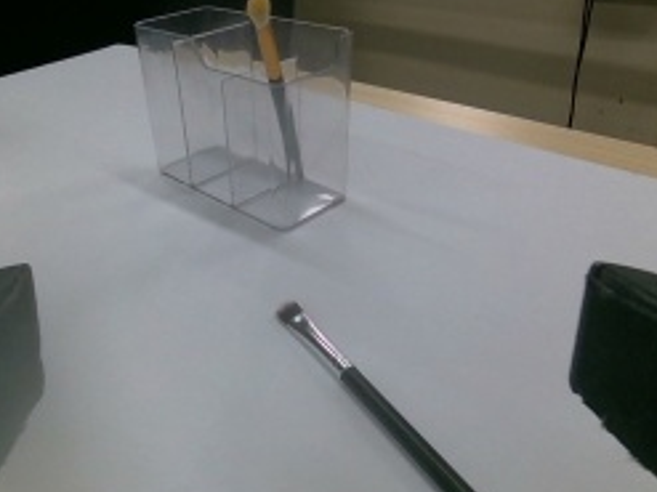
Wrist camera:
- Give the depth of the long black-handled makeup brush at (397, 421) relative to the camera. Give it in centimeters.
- Approx. 20.9 cm.
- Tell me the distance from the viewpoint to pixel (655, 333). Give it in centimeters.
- Approx. 8.1 cm.
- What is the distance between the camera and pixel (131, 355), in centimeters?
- Approx. 24.0 cm.
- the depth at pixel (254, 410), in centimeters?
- Approx. 21.8 cm.
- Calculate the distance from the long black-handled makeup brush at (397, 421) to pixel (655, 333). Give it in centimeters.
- Approx. 13.9 cm.
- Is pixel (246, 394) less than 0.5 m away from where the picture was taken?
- Yes.
